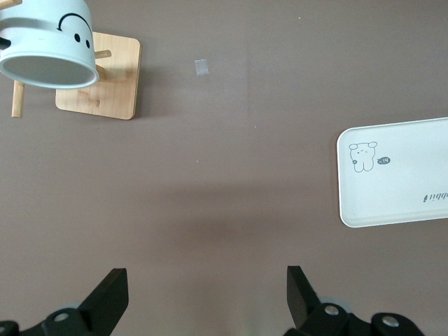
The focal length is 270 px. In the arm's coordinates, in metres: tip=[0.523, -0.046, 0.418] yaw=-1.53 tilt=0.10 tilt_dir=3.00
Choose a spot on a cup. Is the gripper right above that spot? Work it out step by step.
Cup: at (49, 42)
Going straight down, the gripper lands at: (224, 163)
Error right in the image ~ -0.165 m
Error up in the image ~ 0.172 m
Image right, in the arm's axes = (cos(yaw), sin(yaw)) = (cos(-1.53), sin(-1.53)) = (0.041, -0.999)
Image up, in the arm's axes = (-sin(yaw), cos(yaw)) = (0.999, 0.041)
Move = error right * image right + error up * image up = -0.165 * (0.041, -0.999) + 0.172 * (0.999, 0.041) = (0.165, 0.172) m
New position = tip + move = (0.523, -0.046) + (0.165, 0.172) = (0.688, 0.126) m
Distance to move = sqrt(0.165**2 + 0.172**2) = 0.238 m
Lined up (within 0.02 m)? 0.238 >= 0.02, so no
